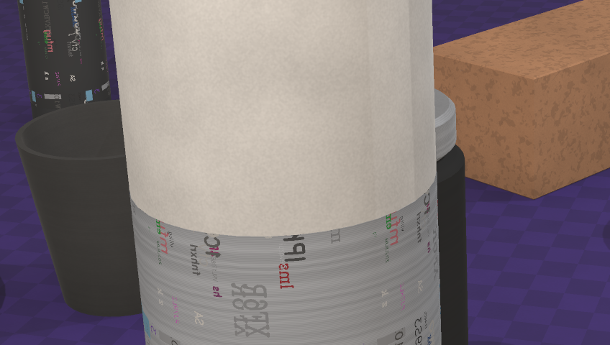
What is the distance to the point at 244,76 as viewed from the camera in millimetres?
365

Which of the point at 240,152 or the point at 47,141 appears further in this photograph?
the point at 47,141

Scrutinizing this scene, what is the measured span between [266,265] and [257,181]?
0.078 ft

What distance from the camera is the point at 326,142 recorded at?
37.3 cm

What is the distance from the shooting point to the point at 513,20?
114.0cm

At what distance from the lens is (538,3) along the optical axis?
3.886 ft

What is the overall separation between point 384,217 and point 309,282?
0.03m

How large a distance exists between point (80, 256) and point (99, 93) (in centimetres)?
29.2

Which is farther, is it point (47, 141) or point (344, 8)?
point (47, 141)

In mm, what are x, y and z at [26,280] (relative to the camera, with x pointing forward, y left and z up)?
(737, 140, -54)

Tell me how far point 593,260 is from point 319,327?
358 mm

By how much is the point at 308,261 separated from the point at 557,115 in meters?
0.43

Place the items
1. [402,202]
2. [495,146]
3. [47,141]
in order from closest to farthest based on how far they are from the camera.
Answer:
[402,202]
[47,141]
[495,146]

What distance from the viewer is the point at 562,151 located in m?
0.80

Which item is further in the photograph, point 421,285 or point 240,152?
point 421,285

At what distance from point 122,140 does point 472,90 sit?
20.2 centimetres

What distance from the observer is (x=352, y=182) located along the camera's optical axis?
0.38 meters

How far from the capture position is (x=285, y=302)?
387 millimetres

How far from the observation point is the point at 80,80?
943 mm

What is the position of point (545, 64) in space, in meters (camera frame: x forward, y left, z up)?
(0.794, -0.130, 0.059)

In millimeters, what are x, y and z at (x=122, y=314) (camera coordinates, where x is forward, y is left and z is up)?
(693, 86, -67)

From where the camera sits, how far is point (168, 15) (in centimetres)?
36.7

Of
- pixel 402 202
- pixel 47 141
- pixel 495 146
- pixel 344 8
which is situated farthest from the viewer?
pixel 495 146
